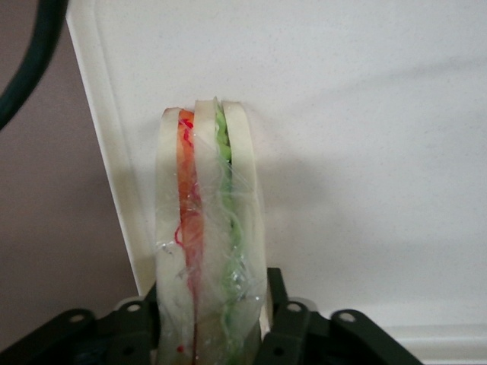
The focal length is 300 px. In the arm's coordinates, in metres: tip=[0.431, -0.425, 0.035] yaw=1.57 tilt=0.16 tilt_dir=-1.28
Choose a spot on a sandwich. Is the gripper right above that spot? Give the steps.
Sandwich: at (208, 251)
Where the gripper would land: (223, 280)
Offset right in the picture ≈ 0.002 m
Offset up in the picture ≈ 0.033 m
Picture right, in the arm's axes = (cos(yaw), sin(yaw)) = (cos(1.57), sin(1.57)) = (0.001, 1.000)
Picture up, in the arm's axes = (-sin(yaw), cos(yaw)) = (-1.000, 0.001)
Move = offset right × picture right + offset up × picture up = 0.002 × (0.001, 1.000) + 0.033 × (-1.000, 0.001) = (-0.033, 0.002) m
New position = tip + move = (0.431, -0.425) + (-0.033, 0.002) = (0.398, -0.423) m
Length of the move = √((-0.033)² + 0.002²) = 0.033 m
Lined up (within 0.02 m)? 0.033 ≥ 0.02, so no
